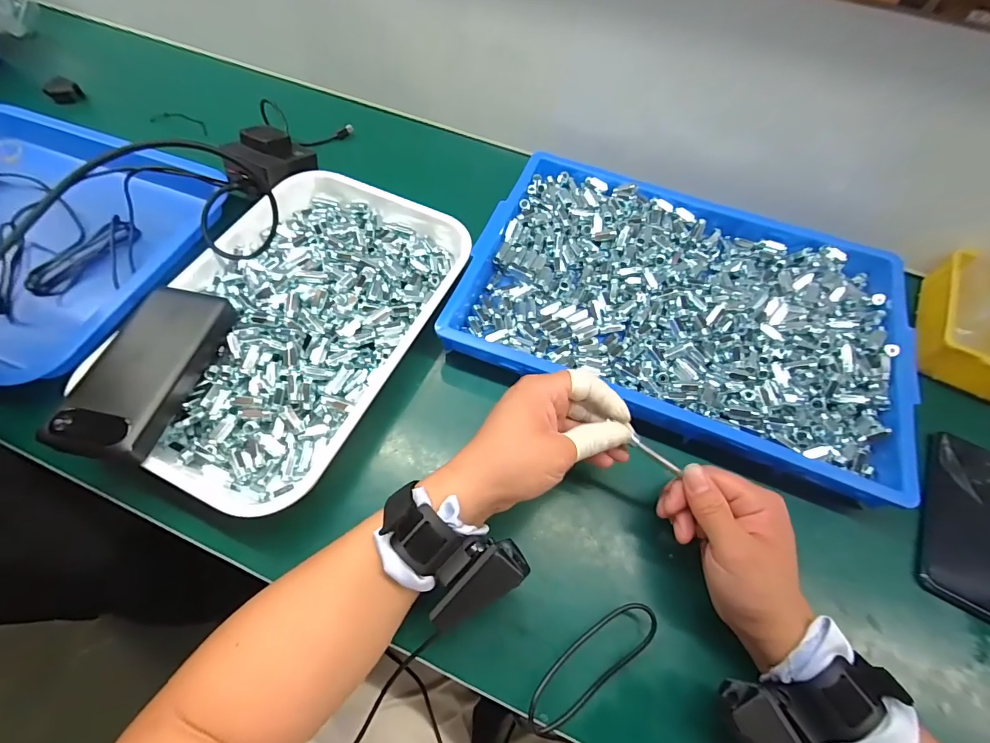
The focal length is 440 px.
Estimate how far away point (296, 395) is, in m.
0.410
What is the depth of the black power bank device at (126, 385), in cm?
36.2
